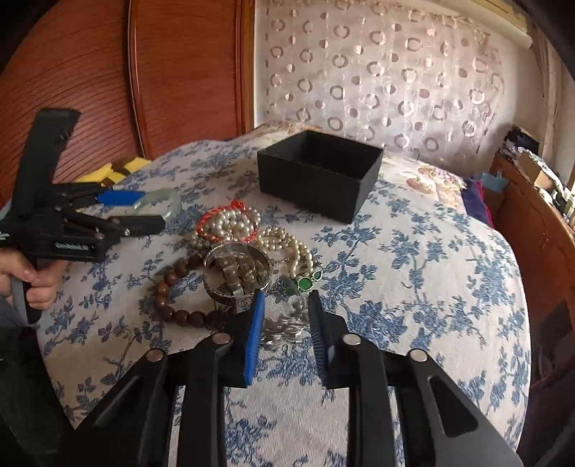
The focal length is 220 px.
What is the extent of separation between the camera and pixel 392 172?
1.009 metres

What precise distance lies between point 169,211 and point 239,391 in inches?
6.55

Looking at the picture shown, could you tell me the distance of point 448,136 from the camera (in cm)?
140.5

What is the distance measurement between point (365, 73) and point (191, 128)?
154.8 centimetres

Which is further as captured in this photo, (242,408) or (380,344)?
(380,344)

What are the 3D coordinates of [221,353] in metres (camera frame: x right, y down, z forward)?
(-0.023, 0.039, 0.069)

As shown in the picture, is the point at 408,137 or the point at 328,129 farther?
the point at 328,129

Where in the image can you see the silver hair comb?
[284,329]

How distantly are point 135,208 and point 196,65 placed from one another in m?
1.053

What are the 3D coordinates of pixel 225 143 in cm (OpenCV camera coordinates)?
(-13.2, -21.4, 43.3)

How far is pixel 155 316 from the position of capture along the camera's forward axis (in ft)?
0.511

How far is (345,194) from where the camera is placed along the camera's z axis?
0.217 meters

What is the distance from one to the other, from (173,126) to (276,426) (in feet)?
3.725

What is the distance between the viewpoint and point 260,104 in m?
2.058

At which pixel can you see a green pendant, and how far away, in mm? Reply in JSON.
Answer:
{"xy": [305, 284], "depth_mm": 181}

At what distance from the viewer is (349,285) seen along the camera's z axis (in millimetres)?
184

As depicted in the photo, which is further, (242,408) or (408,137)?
(408,137)

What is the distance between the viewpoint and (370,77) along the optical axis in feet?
4.699

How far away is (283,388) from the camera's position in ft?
0.406

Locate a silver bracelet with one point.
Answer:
(237, 269)
